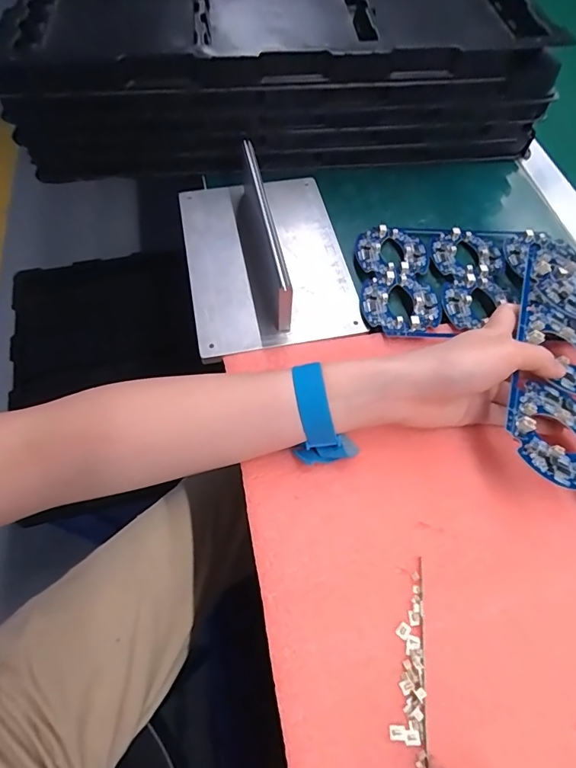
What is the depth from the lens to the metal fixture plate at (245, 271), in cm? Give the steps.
Edge pixels: (248, 152), (284, 346)
True size across the line of sight ≈ 17.5 cm
Size in the image = sqrt((284 - 248)^2 + (346 - 152)^2) = 197 px
Focal length ≈ 430 px
Distance = focal length * true size / size in the image = 430 * 17.5 / 197 = 38.2 cm
